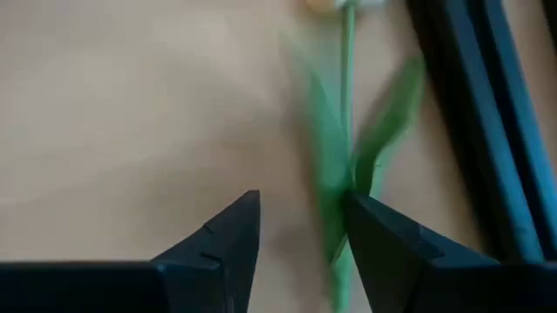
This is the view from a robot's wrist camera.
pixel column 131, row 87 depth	13 centimeters
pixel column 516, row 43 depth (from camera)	12 centimeters
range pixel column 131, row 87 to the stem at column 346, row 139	10 centimeters
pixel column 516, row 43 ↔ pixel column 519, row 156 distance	5 centimeters
